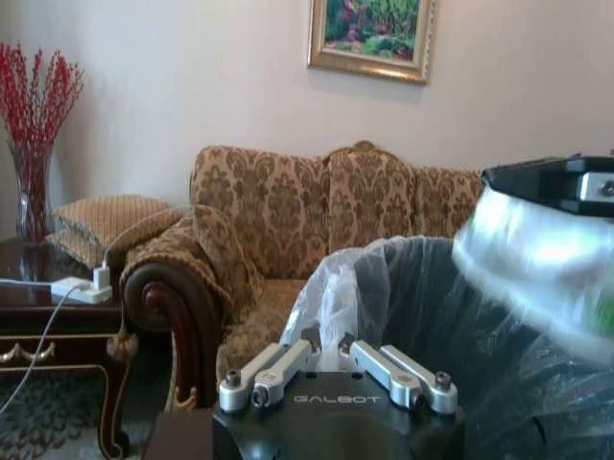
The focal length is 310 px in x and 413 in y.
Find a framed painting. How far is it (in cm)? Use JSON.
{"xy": [369, 37], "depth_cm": 199.0}
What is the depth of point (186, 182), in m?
1.90
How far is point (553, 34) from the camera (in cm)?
221.4
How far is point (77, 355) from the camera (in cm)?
115.8
